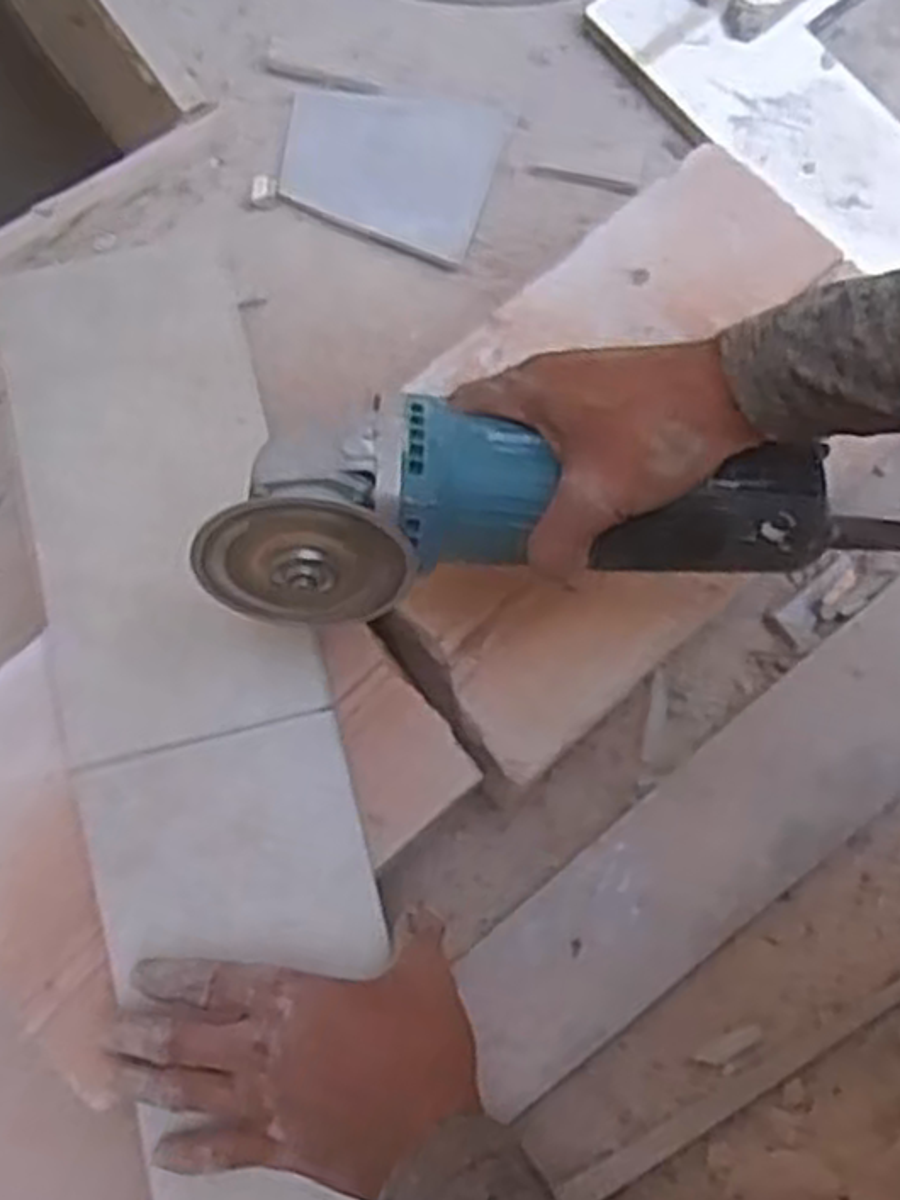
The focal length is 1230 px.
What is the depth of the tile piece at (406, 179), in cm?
75.7
